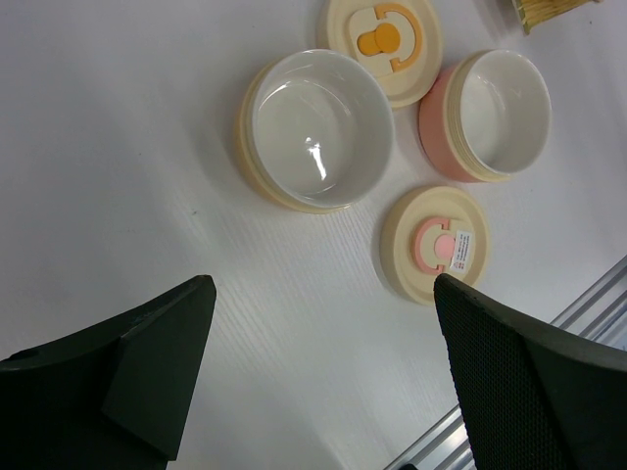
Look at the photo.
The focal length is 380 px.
Suppose someone pokes the pink bowl at (490,112) so it slides left in the picture; does it go away from the centre or toward the centre of the frame? -> toward the centre
If the camera pans steadily, which direction, left or right, keeps the pink bowl at (490,112) in view the longest? -> right
